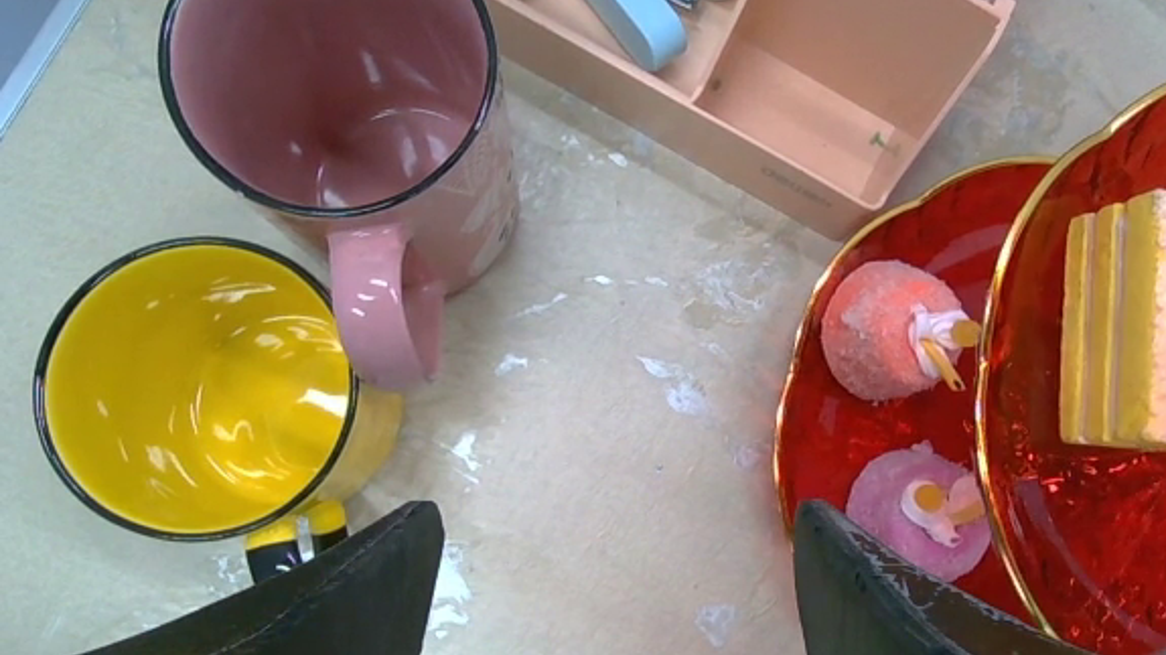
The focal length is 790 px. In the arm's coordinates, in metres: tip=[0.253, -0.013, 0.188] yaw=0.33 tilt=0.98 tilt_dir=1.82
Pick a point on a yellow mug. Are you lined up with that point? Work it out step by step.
Yellow mug: pixel (205, 410)
Spot straight below the gripper: (584, 510)
Gap right in the picture: about -0.143 m
Gap up in the picture: about 0.037 m
Picture right, in the arm's axes = (cos(yaw), sin(yaw)) = (cos(0.33), sin(0.33)) = (0.946, 0.324)
Picture up, in the arm's axes = (-sin(yaw), cos(yaw)) = (-0.324, 0.946)
Move = gap right * picture right + gap up * picture up = -0.143 * (0.946, 0.324) + 0.037 * (-0.324, 0.946) = (-0.147, -0.011) m
Target = tip + move = (0.253, -0.013) + (-0.147, -0.011) = (0.106, -0.024) m
Distance to move = sqrt((-0.147)^2 + (-0.011)^2) = 0.147 m
Lined up (within 0.02 m)? 0.147 >= 0.02, so no
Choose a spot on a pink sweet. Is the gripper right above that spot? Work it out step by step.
Pink sweet: pixel (872, 359)
Spot straight below the gripper: (584, 510)
Gap right in the picture: about 0.107 m
Gap up in the picture: about 0.056 m
Picture right, in the arm's axes = (cos(yaw), sin(yaw)) = (cos(0.33), sin(0.33)) = (0.946, 0.324)
Picture up, in the arm's axes = (-sin(yaw), cos(yaw)) = (-0.324, 0.946)
Move = gap right * picture right + gap up * picture up = 0.107 * (0.946, 0.324) + 0.056 * (-0.324, 0.946) = (0.083, 0.088) m
Target = tip + move = (0.253, -0.013) + (0.083, 0.088) = (0.336, 0.075) m
Distance to move = sqrt(0.083^2 + 0.088^2) = 0.121 m
Lined up (within 0.02 m)? 0.121 >= 0.02, so no
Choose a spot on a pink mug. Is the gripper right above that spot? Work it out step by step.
Pink mug: pixel (331, 63)
Spot straight below the gripper: (584, 510)
Gap right in the picture: about -0.090 m
Gap up in the picture: about 0.149 m
Picture right, in the arm's axes = (cos(yaw), sin(yaw)) = (cos(0.33), sin(0.33)) = (0.946, 0.324)
Picture up, in the arm's axes = (-sin(yaw), cos(yaw)) = (-0.324, 0.946)
Move = gap right * picture right + gap up * picture up = -0.090 * (0.946, 0.324) + 0.149 * (-0.324, 0.946) = (-0.133, 0.112) m
Target = tip + move = (0.253, -0.013) + (-0.133, 0.112) = (0.120, 0.099) m
Distance to move = sqrt((-0.133)^2 + 0.112^2) = 0.174 m
Lined up (within 0.02 m)? 0.174 >= 0.02, so no
